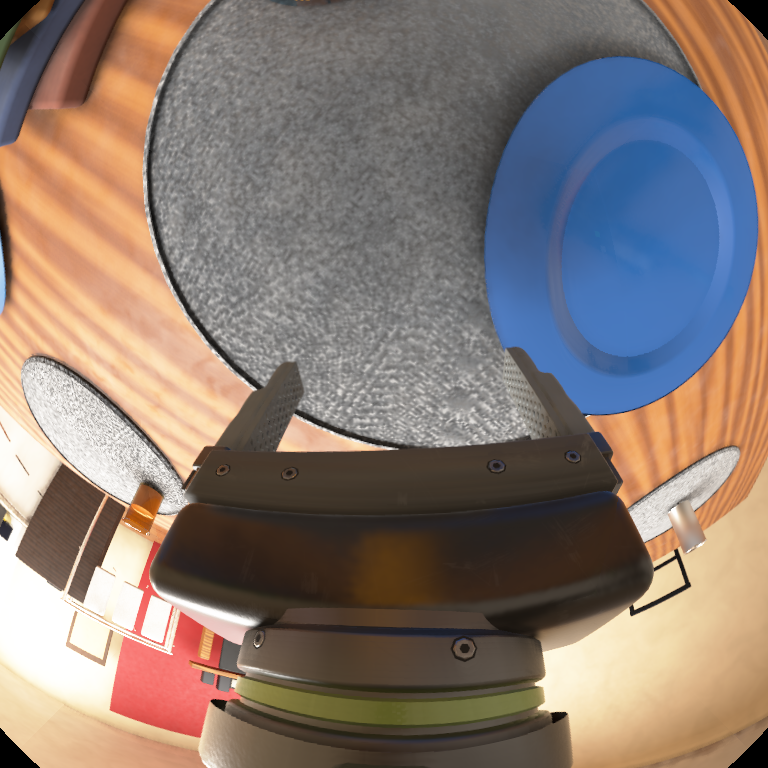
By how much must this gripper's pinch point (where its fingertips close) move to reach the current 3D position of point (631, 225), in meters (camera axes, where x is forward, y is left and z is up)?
(-0.016, -0.163, 0.103)

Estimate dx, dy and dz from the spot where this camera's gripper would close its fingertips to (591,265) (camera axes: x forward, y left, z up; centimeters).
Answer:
(0.8, -13.5, 7.5)

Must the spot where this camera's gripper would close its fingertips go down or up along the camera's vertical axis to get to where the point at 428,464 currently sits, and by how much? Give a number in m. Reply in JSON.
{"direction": "down", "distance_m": 0.027}

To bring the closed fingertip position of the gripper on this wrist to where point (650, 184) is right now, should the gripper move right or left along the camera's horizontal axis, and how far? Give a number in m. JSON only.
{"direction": "right", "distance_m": 0.175}

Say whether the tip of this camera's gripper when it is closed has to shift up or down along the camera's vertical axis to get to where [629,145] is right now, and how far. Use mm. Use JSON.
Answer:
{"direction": "up", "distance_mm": 147}

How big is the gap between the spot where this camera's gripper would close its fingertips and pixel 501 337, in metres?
0.082

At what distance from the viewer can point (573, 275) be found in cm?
17.8

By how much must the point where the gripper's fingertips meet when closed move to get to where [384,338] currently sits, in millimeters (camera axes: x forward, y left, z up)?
(64, 9, 26)

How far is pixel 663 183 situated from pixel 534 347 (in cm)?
16.8

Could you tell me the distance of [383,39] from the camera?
0.097 meters

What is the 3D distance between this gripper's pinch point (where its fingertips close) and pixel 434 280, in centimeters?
7.5

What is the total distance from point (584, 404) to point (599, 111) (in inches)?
9.04

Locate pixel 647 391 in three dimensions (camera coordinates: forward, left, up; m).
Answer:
(0.225, -0.256, -0.007)

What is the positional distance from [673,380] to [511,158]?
26.6 cm

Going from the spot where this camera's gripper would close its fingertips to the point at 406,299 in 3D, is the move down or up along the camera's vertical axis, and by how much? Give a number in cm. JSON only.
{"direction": "up", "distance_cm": 5.1}

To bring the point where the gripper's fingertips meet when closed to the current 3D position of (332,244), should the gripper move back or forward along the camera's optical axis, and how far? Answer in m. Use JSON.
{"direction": "forward", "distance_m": 0.020}

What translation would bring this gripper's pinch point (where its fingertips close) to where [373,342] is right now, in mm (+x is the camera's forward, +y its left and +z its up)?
(67, 17, 24)

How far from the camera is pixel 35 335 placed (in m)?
0.221

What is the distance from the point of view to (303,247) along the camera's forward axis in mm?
185

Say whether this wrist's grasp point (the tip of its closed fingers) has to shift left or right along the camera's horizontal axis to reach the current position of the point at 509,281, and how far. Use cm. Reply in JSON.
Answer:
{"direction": "right", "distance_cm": 6.8}
